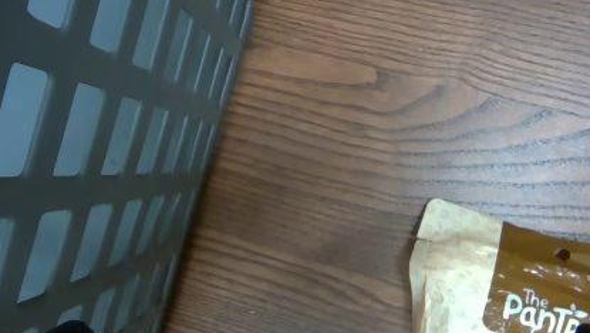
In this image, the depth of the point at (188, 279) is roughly 29.7 cm.
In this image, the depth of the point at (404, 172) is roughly 27.2 cm.
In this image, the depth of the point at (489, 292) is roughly 23.1 cm.
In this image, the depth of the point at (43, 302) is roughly 14.7 cm.
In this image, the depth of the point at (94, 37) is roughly 13.4 cm.
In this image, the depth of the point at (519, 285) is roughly 23.0 cm.
